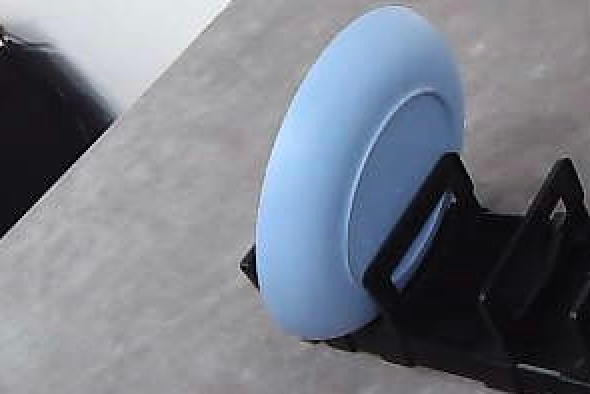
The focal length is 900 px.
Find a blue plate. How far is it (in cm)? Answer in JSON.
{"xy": [377, 107], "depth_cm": 46.0}
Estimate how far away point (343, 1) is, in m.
0.930
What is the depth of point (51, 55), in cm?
172.6
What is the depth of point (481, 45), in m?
0.752
